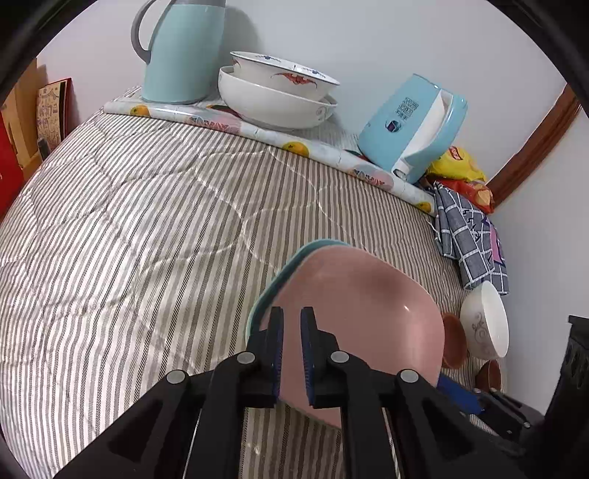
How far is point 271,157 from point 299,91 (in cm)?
10.0

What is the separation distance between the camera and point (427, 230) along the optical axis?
1.116ft

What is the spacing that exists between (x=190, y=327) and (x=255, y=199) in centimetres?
14.4

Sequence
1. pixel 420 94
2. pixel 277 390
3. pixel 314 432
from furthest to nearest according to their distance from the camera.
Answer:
pixel 420 94, pixel 314 432, pixel 277 390

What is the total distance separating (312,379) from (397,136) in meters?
0.377

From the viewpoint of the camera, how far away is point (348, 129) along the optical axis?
43.4 centimetres

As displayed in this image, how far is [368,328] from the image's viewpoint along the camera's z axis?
0.193 meters

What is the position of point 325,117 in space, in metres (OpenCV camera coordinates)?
(0.051, -0.203, 0.283)

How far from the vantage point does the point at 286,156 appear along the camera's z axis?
0.952 feet

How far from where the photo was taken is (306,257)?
174 millimetres

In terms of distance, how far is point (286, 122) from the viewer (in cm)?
26.9

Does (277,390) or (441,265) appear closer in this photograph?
(277,390)

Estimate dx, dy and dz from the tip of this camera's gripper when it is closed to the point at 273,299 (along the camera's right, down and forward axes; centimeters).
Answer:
(-1.1, -0.6, 1.8)

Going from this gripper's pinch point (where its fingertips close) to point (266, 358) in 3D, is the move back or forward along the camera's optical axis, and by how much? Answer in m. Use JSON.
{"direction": "back", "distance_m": 0.052}

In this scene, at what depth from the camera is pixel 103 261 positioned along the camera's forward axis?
143 mm

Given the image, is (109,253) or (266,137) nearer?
(109,253)

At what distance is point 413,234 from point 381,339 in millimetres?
200

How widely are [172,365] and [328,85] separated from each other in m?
0.357

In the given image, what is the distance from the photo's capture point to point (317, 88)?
9.53 inches

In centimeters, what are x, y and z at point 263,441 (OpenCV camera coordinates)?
(-2.0, 13.6, 12.3)

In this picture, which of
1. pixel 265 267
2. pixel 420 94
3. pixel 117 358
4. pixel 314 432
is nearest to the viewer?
pixel 117 358

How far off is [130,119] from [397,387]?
40.8 centimetres

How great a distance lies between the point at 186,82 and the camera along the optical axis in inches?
9.72

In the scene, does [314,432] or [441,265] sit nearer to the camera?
[314,432]

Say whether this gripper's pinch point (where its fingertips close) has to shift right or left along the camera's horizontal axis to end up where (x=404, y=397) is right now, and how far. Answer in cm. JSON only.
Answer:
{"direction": "right", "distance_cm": 3.6}

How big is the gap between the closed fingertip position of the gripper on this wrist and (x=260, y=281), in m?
0.067

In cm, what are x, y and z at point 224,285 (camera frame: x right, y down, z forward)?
(-5.4, 2.4, 17.7)
